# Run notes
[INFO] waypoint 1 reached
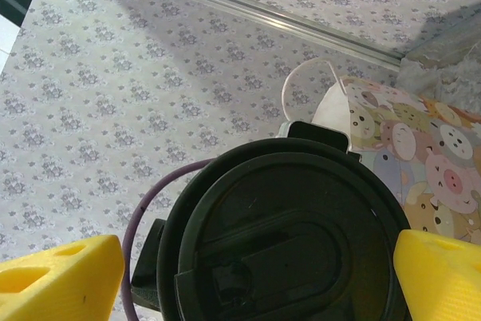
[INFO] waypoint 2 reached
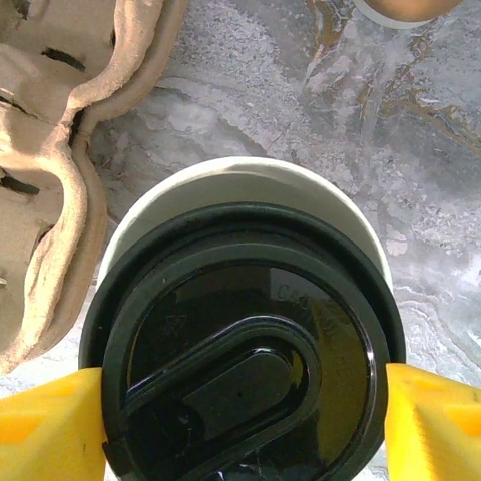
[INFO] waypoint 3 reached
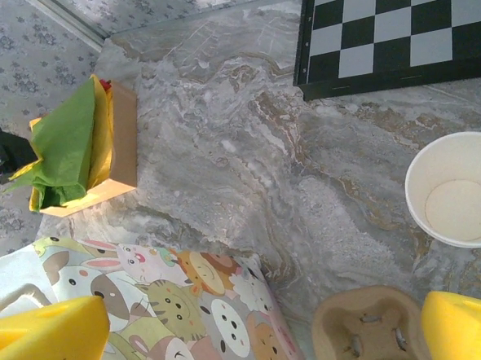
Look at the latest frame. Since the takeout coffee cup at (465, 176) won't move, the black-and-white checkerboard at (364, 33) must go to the right in the image to meet it.
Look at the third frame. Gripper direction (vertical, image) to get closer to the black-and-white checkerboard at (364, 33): up.
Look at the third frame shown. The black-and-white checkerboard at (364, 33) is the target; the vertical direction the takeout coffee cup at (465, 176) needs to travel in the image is up.
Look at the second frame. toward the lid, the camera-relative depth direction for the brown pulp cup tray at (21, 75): closer
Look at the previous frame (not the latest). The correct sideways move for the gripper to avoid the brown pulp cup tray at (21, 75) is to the right.
